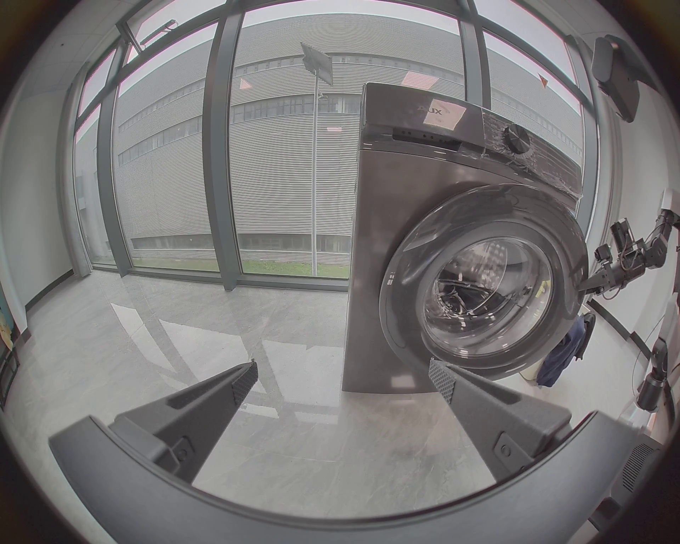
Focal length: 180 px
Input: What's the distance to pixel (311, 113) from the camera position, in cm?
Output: Somewhere near 79.3 centimeters.
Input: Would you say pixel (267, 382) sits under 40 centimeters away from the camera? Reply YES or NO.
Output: NO.
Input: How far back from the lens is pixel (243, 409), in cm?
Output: I'd say 49.0 centimeters.
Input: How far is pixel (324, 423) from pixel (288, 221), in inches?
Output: About 40.1 inches, straight-line.
